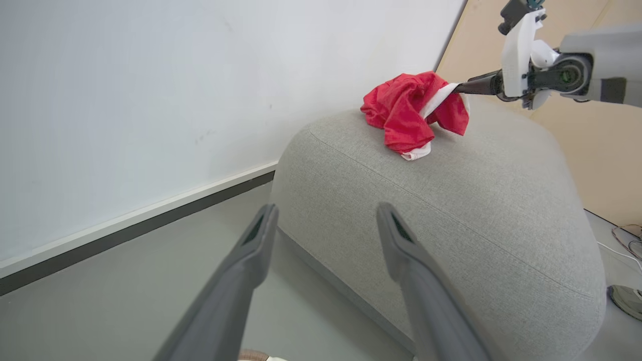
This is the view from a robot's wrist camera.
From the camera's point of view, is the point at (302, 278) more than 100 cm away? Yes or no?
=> no
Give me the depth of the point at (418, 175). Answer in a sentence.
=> The point at (418, 175) has a depth from the camera of 37.4 cm.
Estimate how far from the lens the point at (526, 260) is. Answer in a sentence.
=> Along the camera's viewing axis, the point at (526, 260) is 30.1 cm out.
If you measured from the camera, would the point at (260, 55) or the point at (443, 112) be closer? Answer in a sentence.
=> From the camera's viewpoint, the closer of the point at (260, 55) and the point at (443, 112) is the point at (443, 112).
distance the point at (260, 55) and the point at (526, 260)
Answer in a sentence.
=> As the crow flies, the point at (260, 55) to the point at (526, 260) is 61.5 cm.
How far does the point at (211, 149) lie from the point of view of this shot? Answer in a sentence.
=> The estimated depth of the point at (211, 149) from the camera is 58.6 cm.
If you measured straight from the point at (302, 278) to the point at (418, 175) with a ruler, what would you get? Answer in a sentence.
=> The 3D distance between the point at (302, 278) and the point at (418, 175) comes to 36.0 cm.
